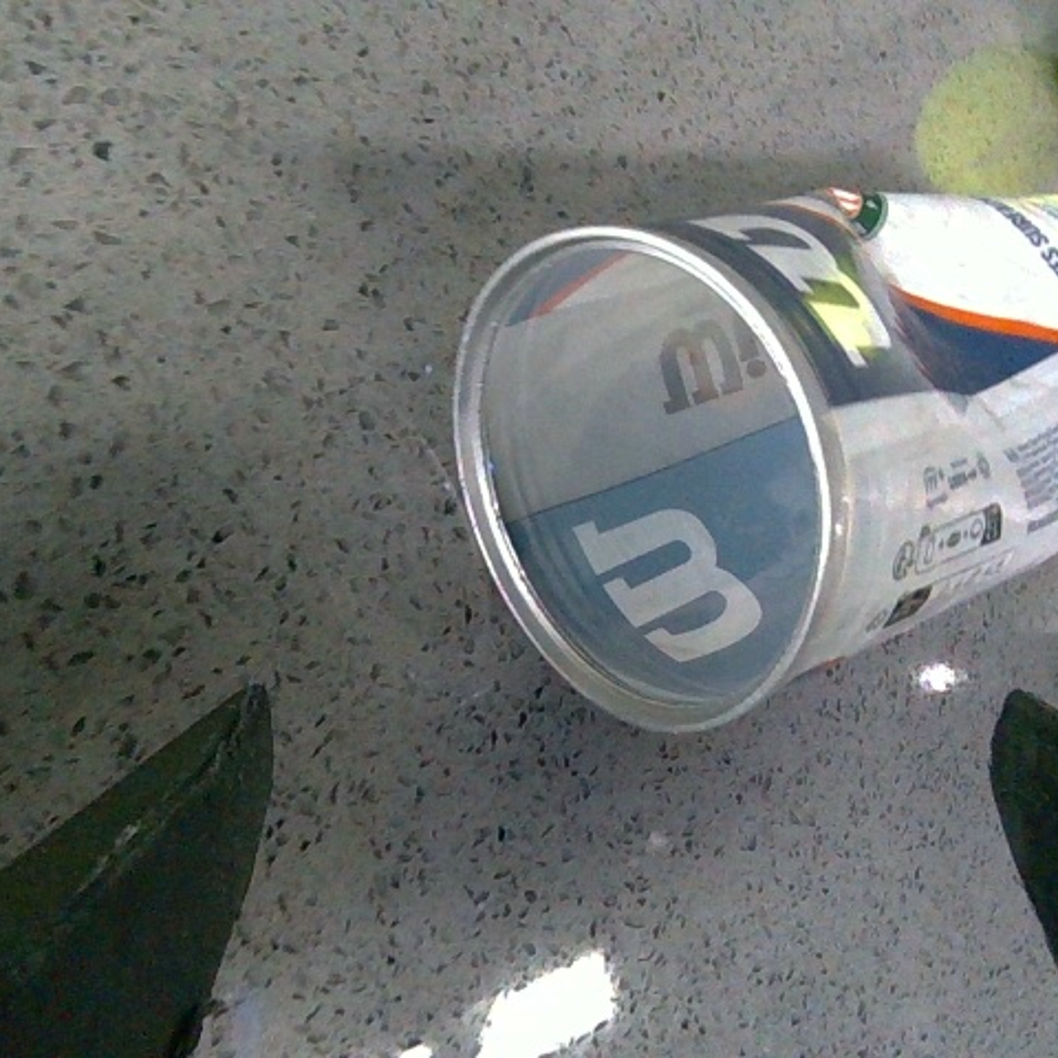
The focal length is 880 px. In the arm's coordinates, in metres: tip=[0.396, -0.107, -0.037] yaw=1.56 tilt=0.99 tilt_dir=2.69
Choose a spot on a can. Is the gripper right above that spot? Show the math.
Can: pixel (856, 486)
Where the gripper would land: (400, 760)
Offset right in the picture ~ 0.025 m
Offset up in the picture ~ 0.031 m
Picture right, in the arm's axes = (cos(yaw), sin(yaw)) = (cos(1.56), sin(1.56)) = (0.011, 1.000)
Picture up, in the arm's axes = (-sin(yaw), cos(yaw)) = (-1.000, 0.011)
Move = offset right * picture right + offset up * picture up = 0.025 * (0.011, 1.000) + 0.031 * (-1.000, 0.011) = (-0.031, 0.025) m
New position = tip + move = (0.396, -0.107) + (-0.031, 0.025) = (0.365, -0.082) m
Distance to move = sqrt((-0.031)**2 + 0.025**2) = 0.040 m
Lined up (within 0.02 m)? 0.040 >= 0.02, so no
